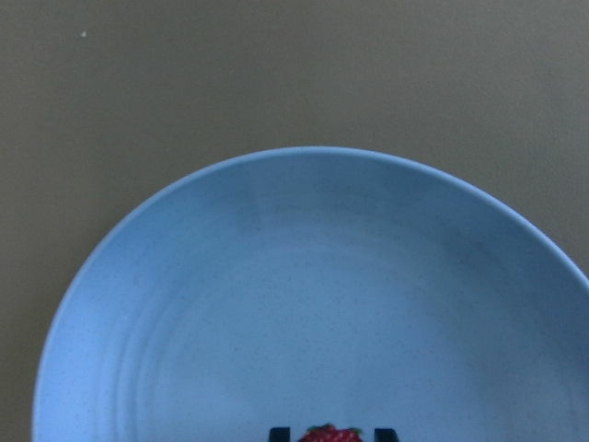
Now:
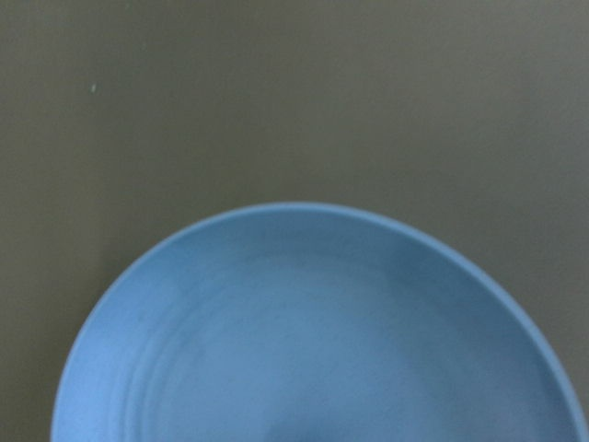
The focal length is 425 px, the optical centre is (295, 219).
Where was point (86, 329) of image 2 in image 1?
[74, 291]
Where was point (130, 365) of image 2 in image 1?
[123, 333]
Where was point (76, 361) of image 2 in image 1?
[63, 327]
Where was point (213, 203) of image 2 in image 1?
[215, 155]
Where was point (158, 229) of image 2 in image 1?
[155, 185]
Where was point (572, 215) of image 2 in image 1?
out of view
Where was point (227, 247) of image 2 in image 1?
[232, 198]
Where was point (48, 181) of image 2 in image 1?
[34, 136]
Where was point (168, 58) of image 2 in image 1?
out of view
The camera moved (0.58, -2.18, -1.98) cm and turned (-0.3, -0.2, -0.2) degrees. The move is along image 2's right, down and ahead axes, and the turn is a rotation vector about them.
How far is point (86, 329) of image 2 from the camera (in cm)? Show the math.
In image 1: (74, 291)
Lens distortion: small
Corrected for the turn = (74, 291) rotated by (0.3, 0.2, 0.2) degrees = (76, 288)
Shift in y = 288 − 329 = -41 px
Pixels from centre = 288 − 219 = 69 px
Depth = (focal length × move down − pixels from centre × move ahead) / shift = (425 × (-2.18) − 69 × (-1.98)) / (-41) = (-926.5 − (-136.62)) / (-41) = -789.88 / (-41) = 19.3 cm
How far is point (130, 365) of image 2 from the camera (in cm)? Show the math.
In image 1: (123, 333)
Lens distortion: small
Corrected for the turn = (123, 333) rotated by (0.3, 0.2, 0.2) degrees = (125, 330)
Shift in y = 330 − 365 = -35 px
Pixels from centre = 330 − 219 = 111 px
Depth = (focal length × move down − pixels from centre × move ahead) / shift = (425 × (-2.18) − 111 × (-1.98)) / (-35) = (-926.5 − (-219.78)) / (-35) = -706.72 / (-35) = 20.2 cm
